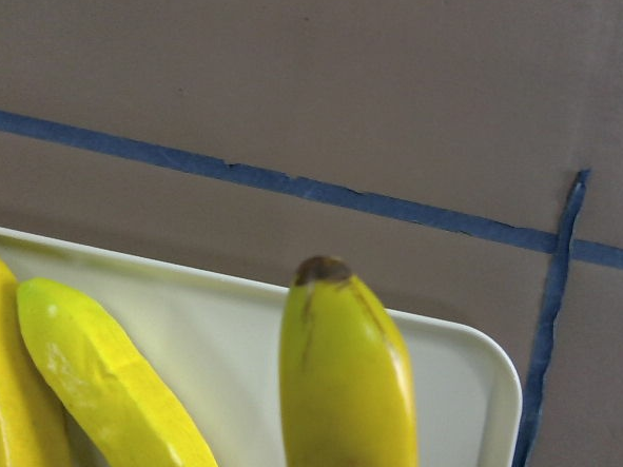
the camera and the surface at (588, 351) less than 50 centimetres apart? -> Yes
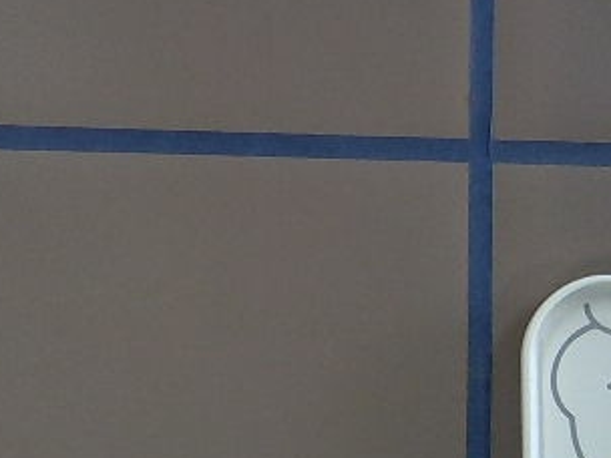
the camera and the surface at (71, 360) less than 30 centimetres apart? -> No
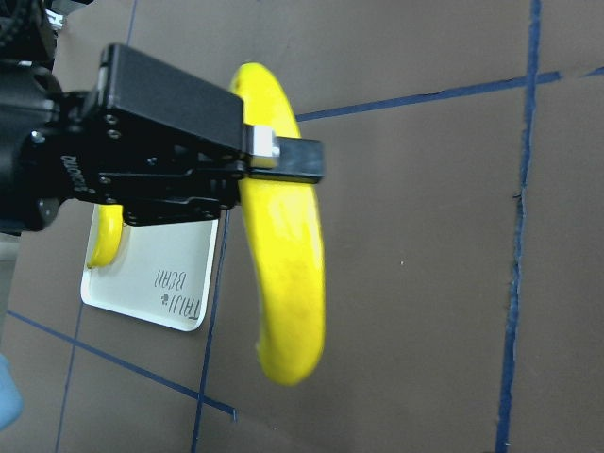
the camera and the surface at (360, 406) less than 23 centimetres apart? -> No
